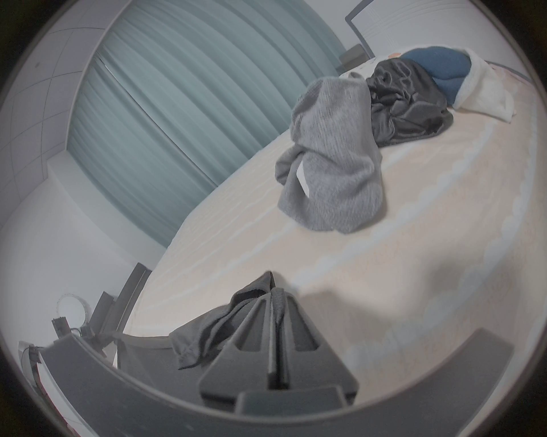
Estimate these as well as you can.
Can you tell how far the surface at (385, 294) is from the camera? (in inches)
3.1in
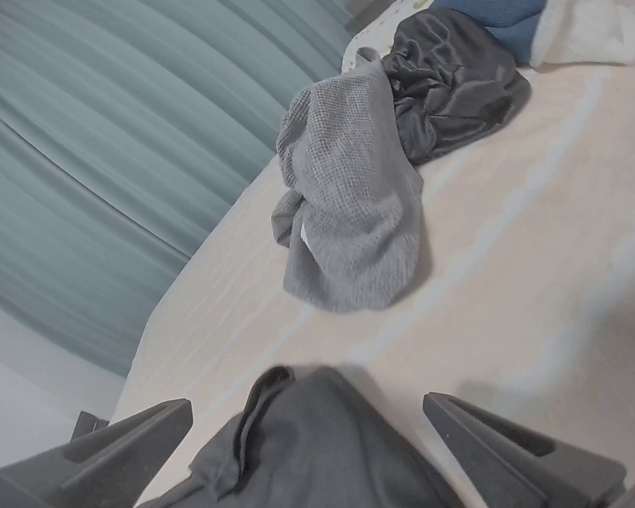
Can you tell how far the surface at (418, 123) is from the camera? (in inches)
8.4in
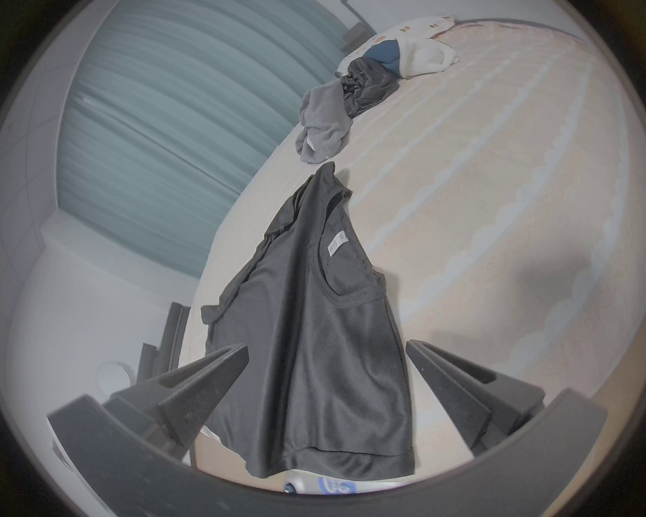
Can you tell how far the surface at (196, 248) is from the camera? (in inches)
73.5in
